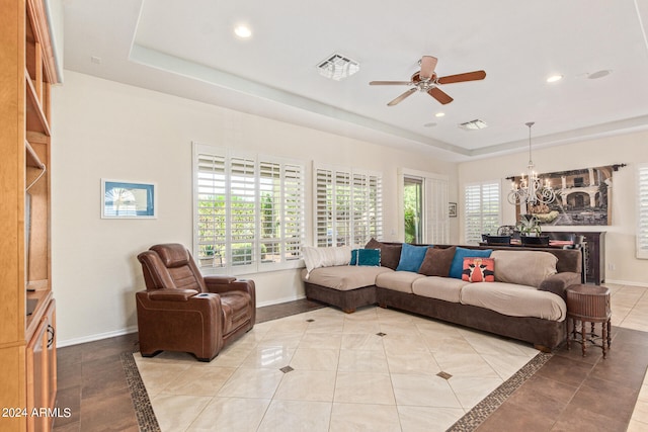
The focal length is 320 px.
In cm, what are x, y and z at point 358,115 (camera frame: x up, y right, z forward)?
(167, 58, 534)

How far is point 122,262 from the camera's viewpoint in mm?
3617

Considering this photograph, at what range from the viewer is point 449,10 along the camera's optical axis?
272 cm

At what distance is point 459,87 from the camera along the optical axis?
4262mm

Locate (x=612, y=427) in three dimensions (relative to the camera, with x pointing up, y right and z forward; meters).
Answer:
(-1.31, 1.79, 1.99)

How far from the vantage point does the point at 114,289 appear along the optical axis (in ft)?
11.7

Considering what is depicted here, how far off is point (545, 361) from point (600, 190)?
515cm

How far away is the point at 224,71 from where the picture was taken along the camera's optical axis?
12.4ft

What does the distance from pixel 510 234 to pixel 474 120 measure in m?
2.70

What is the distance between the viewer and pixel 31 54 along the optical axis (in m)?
1.92

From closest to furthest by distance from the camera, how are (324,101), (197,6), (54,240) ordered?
(197,6)
(54,240)
(324,101)

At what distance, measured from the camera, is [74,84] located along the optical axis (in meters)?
3.38

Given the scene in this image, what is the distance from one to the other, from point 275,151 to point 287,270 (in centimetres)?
188

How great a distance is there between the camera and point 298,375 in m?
2.65

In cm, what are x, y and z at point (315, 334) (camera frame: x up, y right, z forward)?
(-134, -10, 361)

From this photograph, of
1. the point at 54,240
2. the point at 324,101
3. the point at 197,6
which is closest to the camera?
the point at 197,6

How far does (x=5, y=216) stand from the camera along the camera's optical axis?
123cm

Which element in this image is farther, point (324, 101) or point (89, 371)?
point (324, 101)

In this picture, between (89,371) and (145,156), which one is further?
(145,156)

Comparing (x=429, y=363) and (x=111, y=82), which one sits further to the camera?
(x=111, y=82)

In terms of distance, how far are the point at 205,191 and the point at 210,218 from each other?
35 cm

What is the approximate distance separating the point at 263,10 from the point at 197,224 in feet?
8.48

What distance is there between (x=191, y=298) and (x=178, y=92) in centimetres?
254
